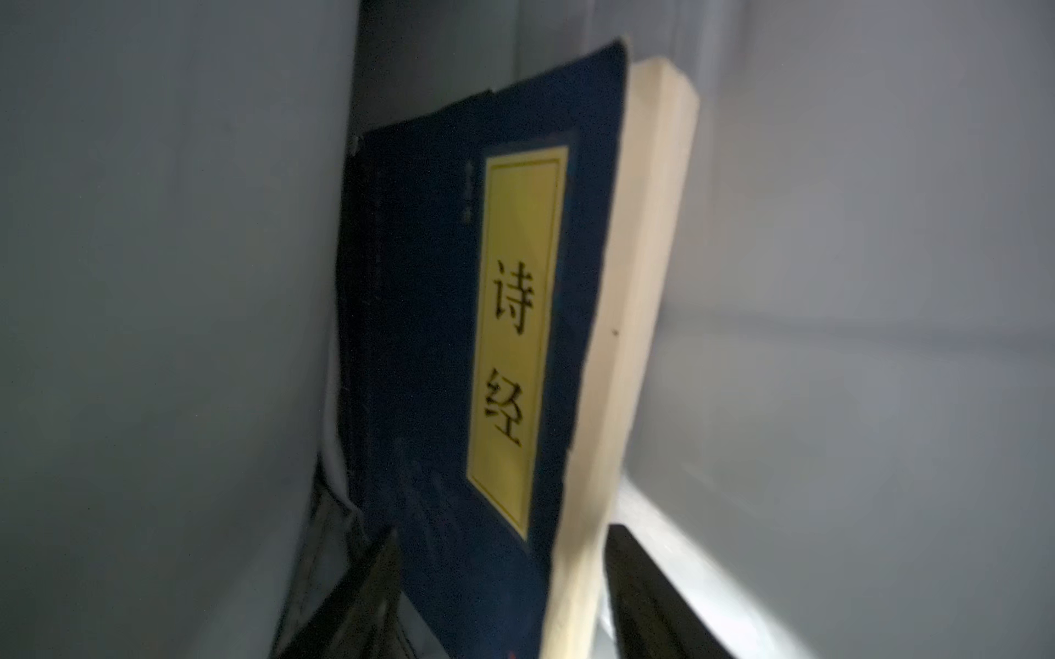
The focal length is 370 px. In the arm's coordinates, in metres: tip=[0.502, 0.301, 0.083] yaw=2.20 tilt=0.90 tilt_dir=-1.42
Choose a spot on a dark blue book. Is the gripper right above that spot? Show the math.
Dark blue book: pixel (474, 223)
Spot straight below the gripper: (553, 519)
Gap right in the picture ≈ -0.033 m
Gap up in the picture ≈ 0.081 m
Picture right, in the arm's axes = (cos(yaw), sin(yaw)) = (cos(2.20), sin(2.20)) = (-0.589, 0.808)
Picture up, in the arm's axes = (-sin(yaw), cos(yaw)) = (-0.808, -0.589)
Move = gap right × picture right + gap up × picture up = -0.033 × (-0.589, 0.808) + 0.081 × (-0.808, -0.589) = (-0.046, -0.074) m
New position = tip + move = (0.502, 0.301) + (-0.046, -0.074) = (0.456, 0.227) m
Distance to move = √((-0.046)² + (-0.074)²) = 0.087 m
Lined up (within 0.02 m)? 0.087 ≥ 0.02, so no
